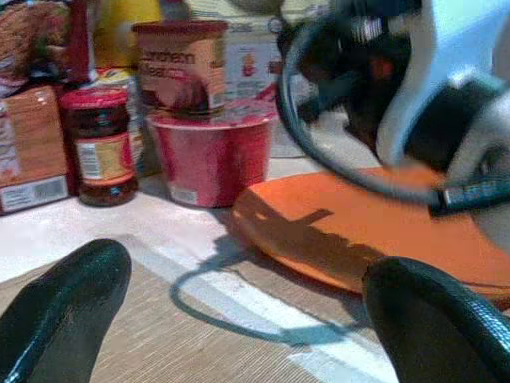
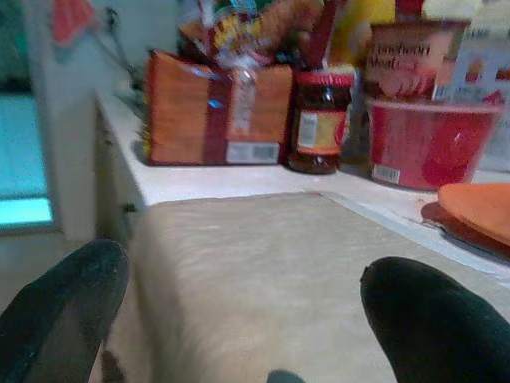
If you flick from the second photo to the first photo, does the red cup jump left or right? left
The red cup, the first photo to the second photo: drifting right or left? right
